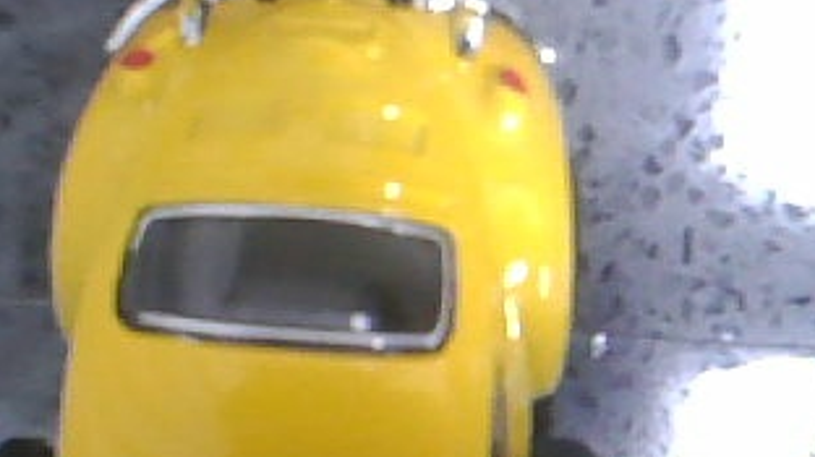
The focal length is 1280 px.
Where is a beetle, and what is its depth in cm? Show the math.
Position in the image: (288, 160)
Opposite edges: (57, 436), (530, 438)
Size in pixels = sqrt((530 - 57)**2 + (438 - 436)**2) = 473 px
Real size ~ 3.7 cm
Distance from the camera = focal length * real size / size in pixels = 1280 * 3.7 / 473 = 10.0 cm
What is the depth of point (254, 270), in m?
0.098
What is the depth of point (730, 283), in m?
0.129
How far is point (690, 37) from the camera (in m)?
0.124
